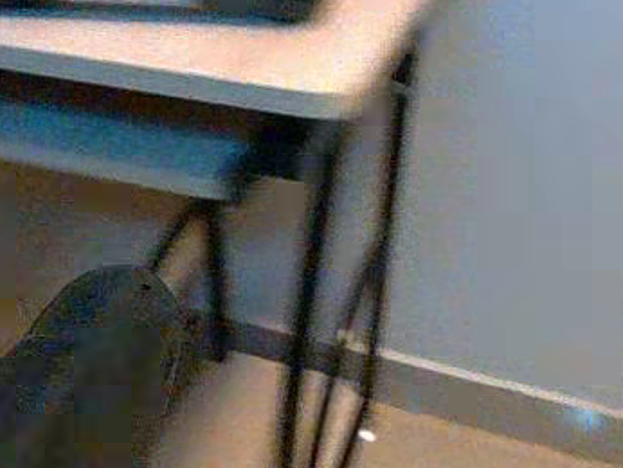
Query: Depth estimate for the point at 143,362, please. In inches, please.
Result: 3.5 in
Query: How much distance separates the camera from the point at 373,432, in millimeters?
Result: 1084 mm
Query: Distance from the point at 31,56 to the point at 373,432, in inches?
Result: 32.7 in
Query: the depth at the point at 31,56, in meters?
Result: 0.391 m
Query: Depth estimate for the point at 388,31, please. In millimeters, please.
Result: 415 mm
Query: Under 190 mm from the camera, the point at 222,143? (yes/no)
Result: no
